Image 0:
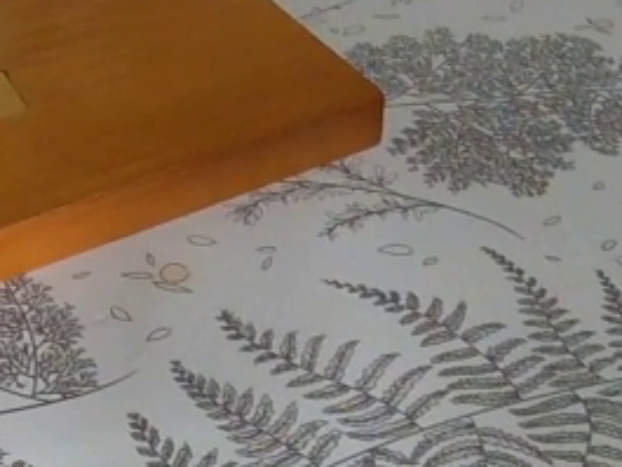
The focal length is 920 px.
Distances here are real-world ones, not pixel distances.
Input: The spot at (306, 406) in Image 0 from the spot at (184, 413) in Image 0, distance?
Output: 28 millimetres
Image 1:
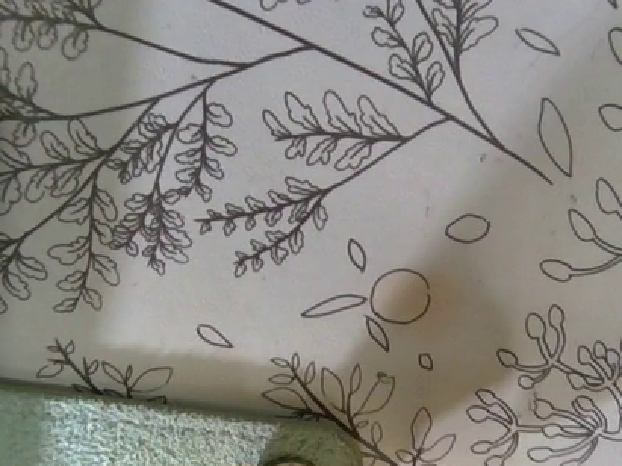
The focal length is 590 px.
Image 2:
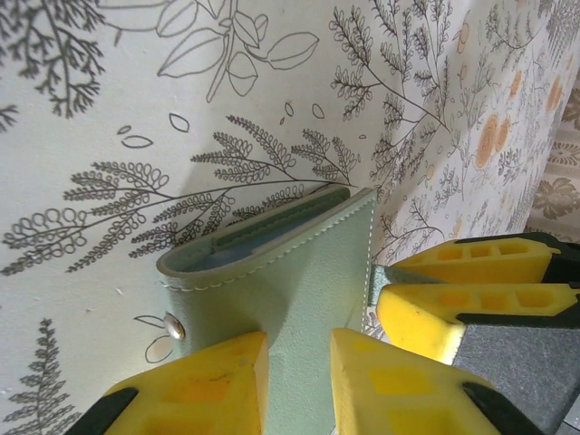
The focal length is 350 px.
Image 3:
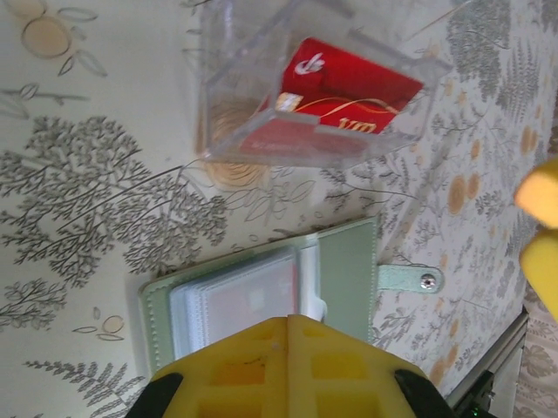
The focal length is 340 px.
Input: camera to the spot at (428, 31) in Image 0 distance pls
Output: 333 millimetres
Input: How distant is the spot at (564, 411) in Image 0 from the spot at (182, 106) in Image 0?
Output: 132 millimetres
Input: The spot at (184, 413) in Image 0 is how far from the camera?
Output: 206 millimetres
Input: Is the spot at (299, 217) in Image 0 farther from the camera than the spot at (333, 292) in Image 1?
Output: yep
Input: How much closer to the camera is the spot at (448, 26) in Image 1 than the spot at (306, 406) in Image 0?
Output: 134 millimetres
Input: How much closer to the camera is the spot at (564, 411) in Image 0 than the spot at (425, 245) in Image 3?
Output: 90 millimetres
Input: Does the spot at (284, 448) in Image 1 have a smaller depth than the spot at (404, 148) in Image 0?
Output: yep
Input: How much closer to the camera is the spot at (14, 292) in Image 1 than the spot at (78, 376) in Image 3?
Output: 44 millimetres
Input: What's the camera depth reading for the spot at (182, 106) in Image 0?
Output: 267 millimetres
